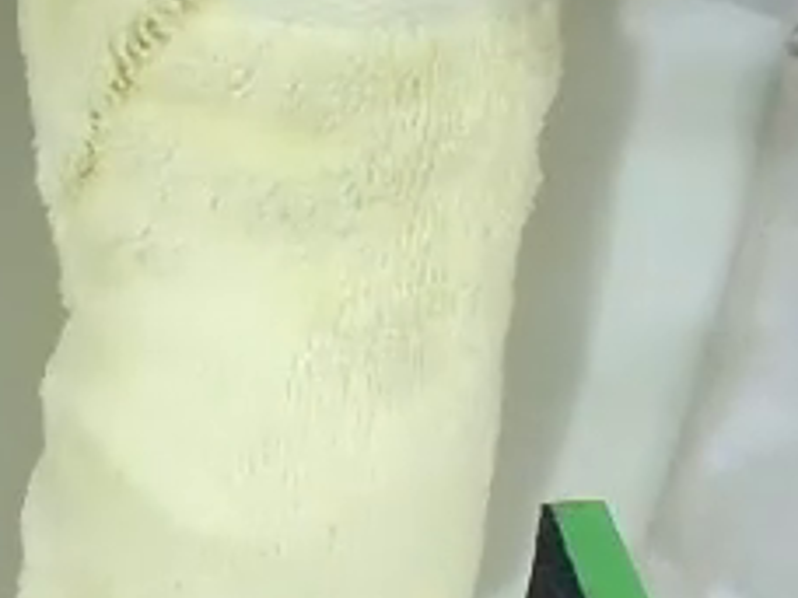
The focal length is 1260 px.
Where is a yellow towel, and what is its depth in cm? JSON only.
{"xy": [267, 319], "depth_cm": 15.8}
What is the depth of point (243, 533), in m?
0.17
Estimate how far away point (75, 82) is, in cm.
15.6
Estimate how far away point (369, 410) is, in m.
0.17
